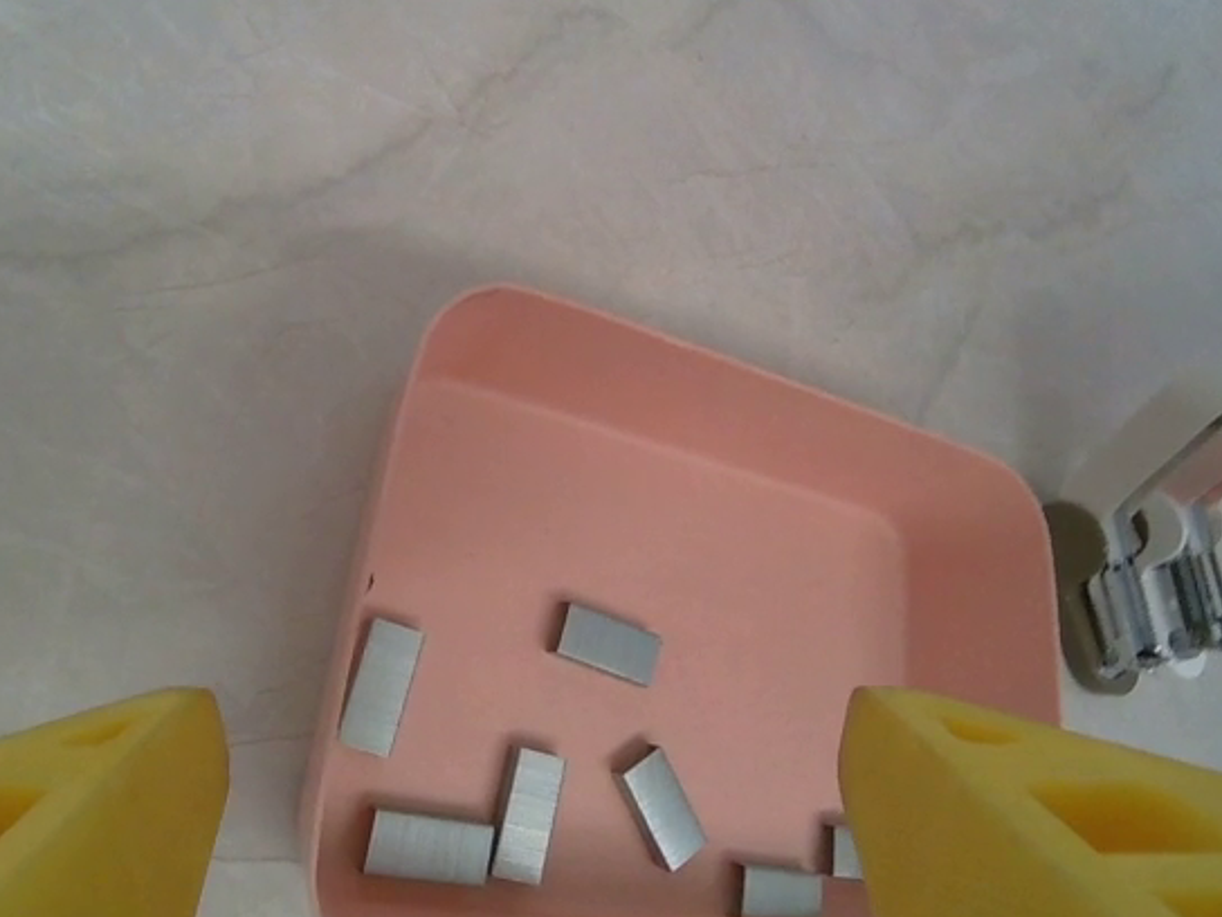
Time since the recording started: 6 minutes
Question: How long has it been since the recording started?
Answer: 6 minutes

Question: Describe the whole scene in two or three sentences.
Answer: A salmon-pink plastic tray holding several small grey metal blocks, which look like staple strips, sits on a pale marbled surface. Two yellow gripper fingers reach in from the lower left and lower right. A shiny metallic and white object is partly visible at the right edge.

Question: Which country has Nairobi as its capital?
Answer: Kenya

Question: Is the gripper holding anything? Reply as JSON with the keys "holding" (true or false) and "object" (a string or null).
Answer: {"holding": false, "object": null}

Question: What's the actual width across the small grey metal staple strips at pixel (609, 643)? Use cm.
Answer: Looks like 1.4 cm.

